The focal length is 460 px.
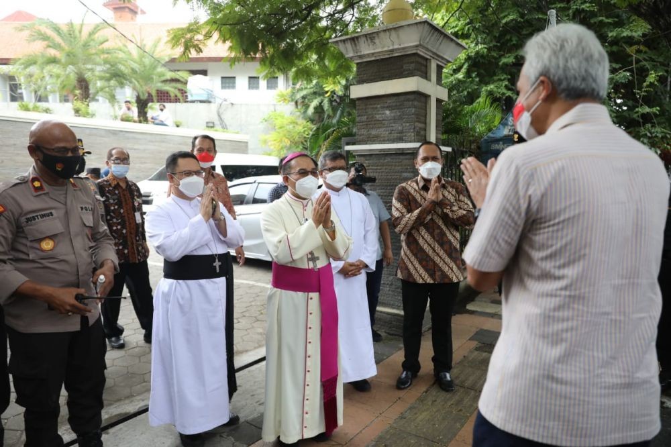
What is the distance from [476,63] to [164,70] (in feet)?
54.5

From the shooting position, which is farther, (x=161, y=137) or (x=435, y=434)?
(x=161, y=137)

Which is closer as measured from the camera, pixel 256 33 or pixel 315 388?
pixel 315 388

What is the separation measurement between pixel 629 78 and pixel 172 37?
10.6 m

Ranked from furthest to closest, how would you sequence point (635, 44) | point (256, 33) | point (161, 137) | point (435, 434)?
point (161, 137)
point (635, 44)
point (256, 33)
point (435, 434)

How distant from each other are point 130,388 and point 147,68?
73.0 feet

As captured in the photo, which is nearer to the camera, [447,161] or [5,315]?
[5,315]

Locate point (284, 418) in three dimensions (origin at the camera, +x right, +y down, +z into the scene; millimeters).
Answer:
(-307, 1182, 2760)

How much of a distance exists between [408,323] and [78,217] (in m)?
2.52

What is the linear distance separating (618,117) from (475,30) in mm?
5635

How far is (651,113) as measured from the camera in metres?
11.2

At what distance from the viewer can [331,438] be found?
2.98m

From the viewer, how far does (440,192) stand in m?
3.56

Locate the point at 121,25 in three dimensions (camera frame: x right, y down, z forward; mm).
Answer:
(-14199, -13088, 30141)

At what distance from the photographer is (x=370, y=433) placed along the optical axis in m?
3.03

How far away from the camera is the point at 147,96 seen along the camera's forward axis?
88.7 ft

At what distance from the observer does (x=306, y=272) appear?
2.87m

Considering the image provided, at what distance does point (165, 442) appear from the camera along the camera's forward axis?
2994 millimetres

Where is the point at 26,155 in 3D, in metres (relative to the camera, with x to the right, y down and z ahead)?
(-10.46, -2.30, 15.40)

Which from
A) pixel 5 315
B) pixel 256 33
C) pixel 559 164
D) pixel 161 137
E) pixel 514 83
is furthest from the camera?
pixel 161 137

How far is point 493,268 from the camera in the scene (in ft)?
4.48

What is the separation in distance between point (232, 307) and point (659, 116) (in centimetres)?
1290

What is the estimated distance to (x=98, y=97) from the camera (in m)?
25.7
